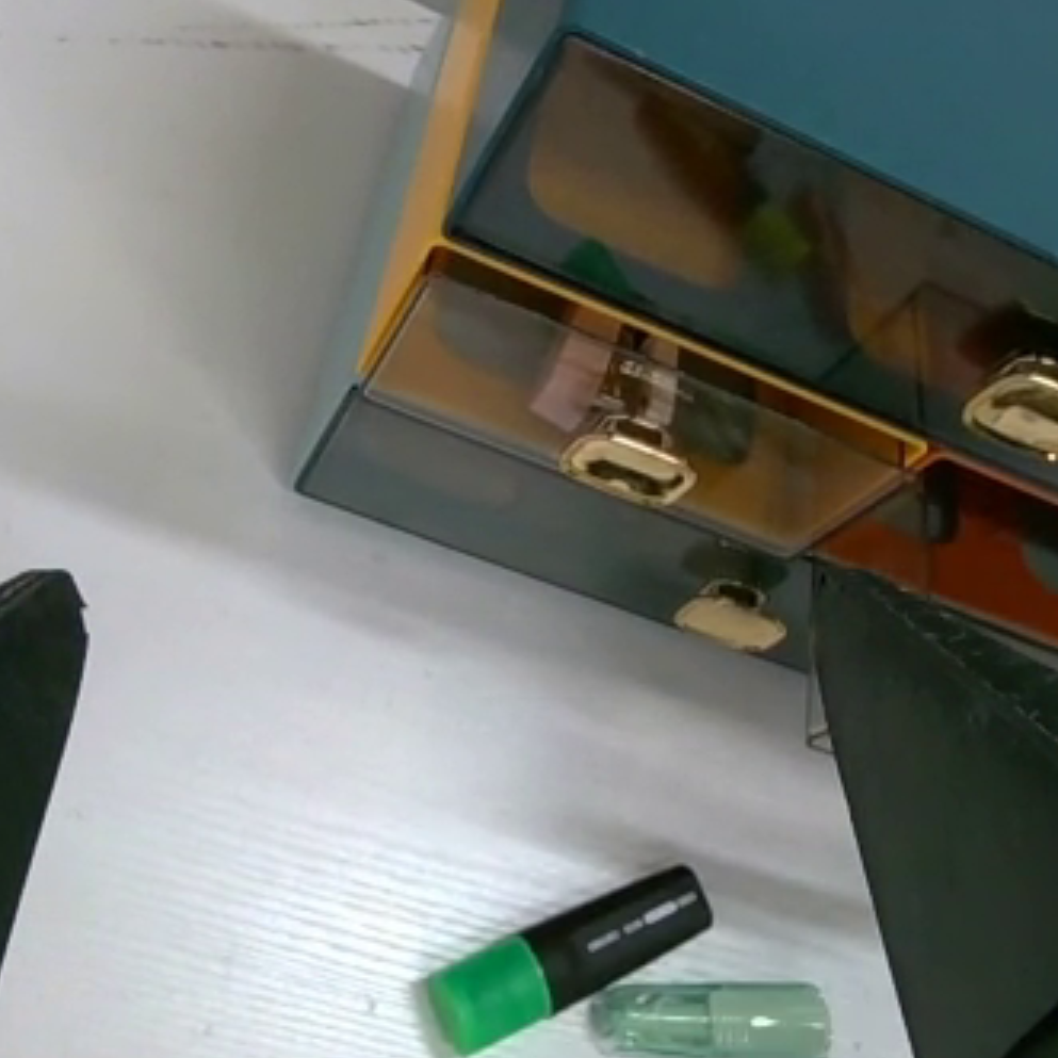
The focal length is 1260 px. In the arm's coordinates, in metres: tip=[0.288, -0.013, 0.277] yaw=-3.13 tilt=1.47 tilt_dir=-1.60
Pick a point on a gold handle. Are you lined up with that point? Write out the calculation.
Gold handle: pixel (1037, 407)
Going straight down, the gripper lands at: (111, 979)
Error right in the picture: about 0.195 m
Error up in the picture: about 0.125 m
Picture right, in the arm's axes = (cos(yaw), sin(yaw)) = (cos(-3.13), sin(-3.13)) = (-1.000, -0.012)
Picture up, in the arm's axes = (-sin(yaw), cos(yaw)) = (0.012, -1.000)
Move = error right * picture right + error up * picture up = 0.195 * (-1.000, -0.012) + 0.125 * (0.012, -1.000) = (-0.194, -0.127) m
New position = tip + move = (0.288, -0.013) + (-0.194, -0.127) = (0.094, -0.140) m
Distance to move = sqrt((-0.194)^2 + (-0.127)^2) = 0.232 m
Lined up (within 0.02 m)? 0.232 >= 0.02, so no
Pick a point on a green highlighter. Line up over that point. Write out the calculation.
Green highlighter: pixel (538, 970)
Going straight down, the gripper lands at: (111, 979)
Error right in the picture: about 0.129 m
Error up in the picture: about 0.010 m
Picture right, in the arm's axes = (cos(yaw), sin(yaw)) = (cos(-3.13), sin(-3.13)) = (-1.000, -0.012)
Picture up, in the arm's axes = (-sin(yaw), cos(yaw)) = (0.012, -1.000)
Move = error right * picture right + error up * picture up = 0.129 * (-1.000, -0.012) + 0.010 * (0.012, -1.000) = (-0.129, -0.012) m
New position = tip + move = (0.288, -0.013) + (-0.129, -0.012) = (0.159, -0.025) m
Distance to move = sqrt((-0.129)^2 + (-0.012)^2) = 0.130 m
Already lined up (within 0.02 m)? 0.130 >= 0.02, so no
